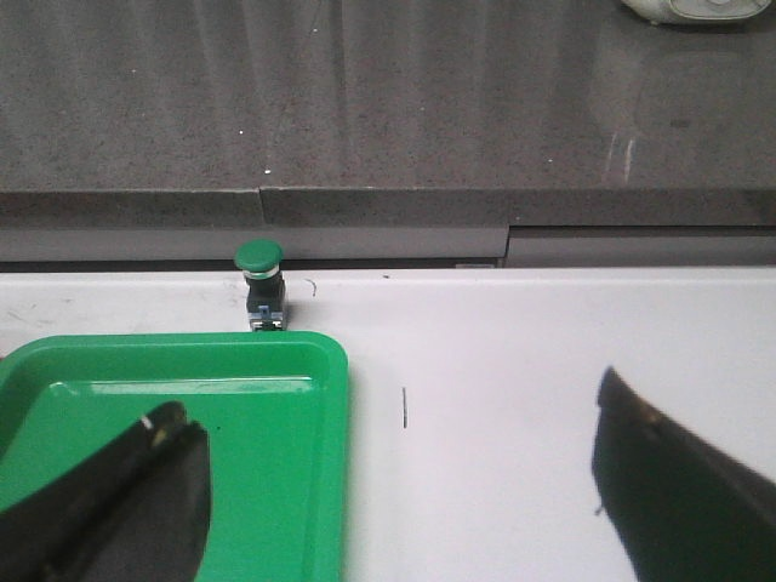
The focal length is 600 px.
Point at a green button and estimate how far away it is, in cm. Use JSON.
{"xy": [260, 255], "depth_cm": 47.9}
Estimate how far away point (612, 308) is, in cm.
53.5
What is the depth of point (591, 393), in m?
0.462
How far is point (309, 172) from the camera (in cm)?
54.1
